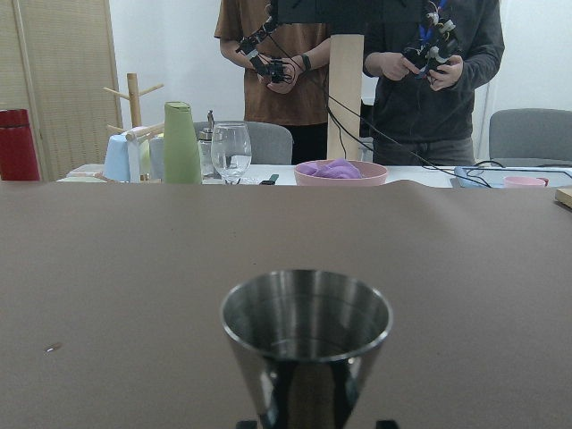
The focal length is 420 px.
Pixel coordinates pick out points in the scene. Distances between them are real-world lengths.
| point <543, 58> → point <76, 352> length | 285 cm |
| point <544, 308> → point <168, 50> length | 250 cm |
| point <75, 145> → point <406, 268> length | 191 cm |
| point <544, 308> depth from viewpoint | 33 cm |
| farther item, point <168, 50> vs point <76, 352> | Point <168, 50> |
